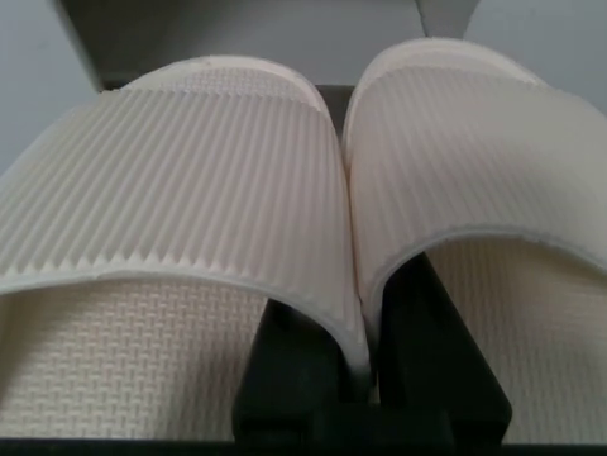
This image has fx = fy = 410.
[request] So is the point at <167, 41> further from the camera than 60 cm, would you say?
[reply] no
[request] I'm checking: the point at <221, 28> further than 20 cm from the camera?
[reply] yes
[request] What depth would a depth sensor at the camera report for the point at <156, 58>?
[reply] 35.3 cm
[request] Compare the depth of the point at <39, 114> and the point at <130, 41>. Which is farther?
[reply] the point at <130, 41>
